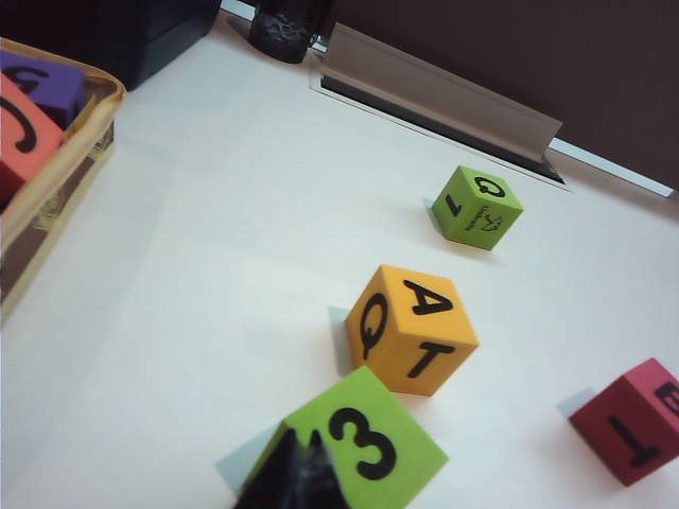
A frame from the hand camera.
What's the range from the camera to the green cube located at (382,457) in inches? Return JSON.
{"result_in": 7.1}
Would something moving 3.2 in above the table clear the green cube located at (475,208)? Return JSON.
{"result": true}
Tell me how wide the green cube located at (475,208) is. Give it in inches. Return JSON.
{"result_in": 2.6}
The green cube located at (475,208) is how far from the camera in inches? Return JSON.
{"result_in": 16.3}
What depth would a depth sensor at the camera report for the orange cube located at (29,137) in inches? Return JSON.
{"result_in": 9.3}
